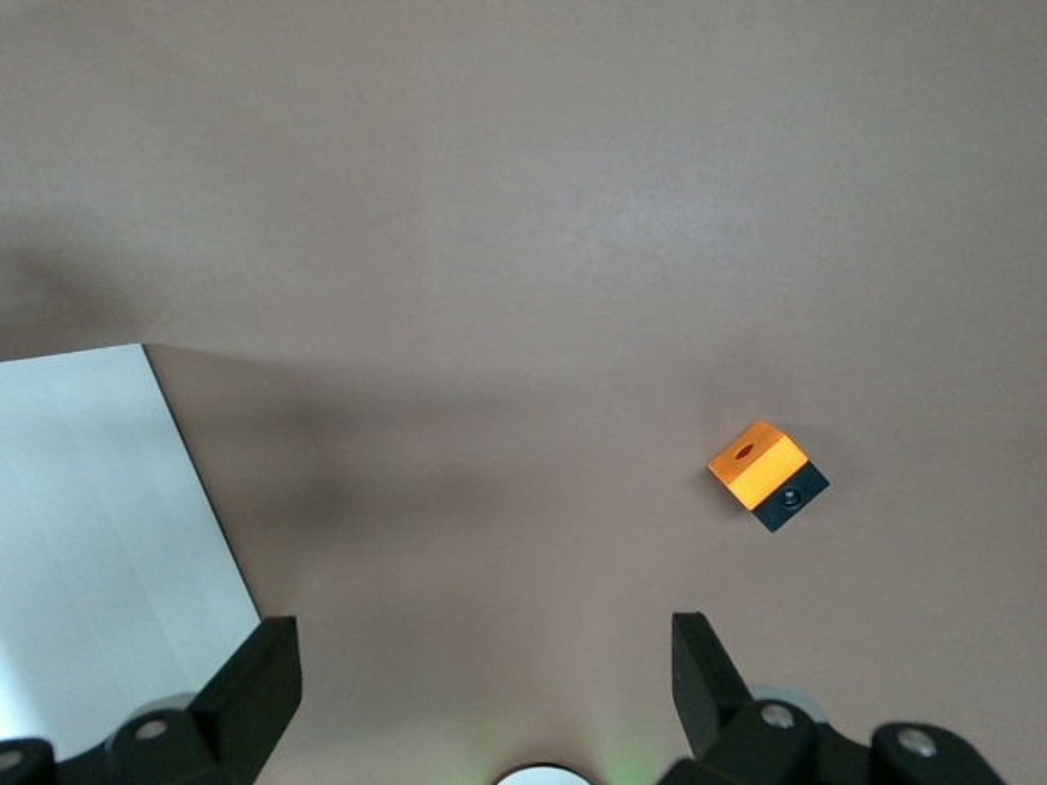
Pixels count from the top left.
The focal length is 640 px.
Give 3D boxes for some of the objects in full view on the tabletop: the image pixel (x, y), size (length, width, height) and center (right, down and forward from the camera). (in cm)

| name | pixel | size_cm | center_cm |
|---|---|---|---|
| orange and black block | [764, 468] | [7.5, 7.1, 7.5] | [22.9, 7.5, 60.6] |

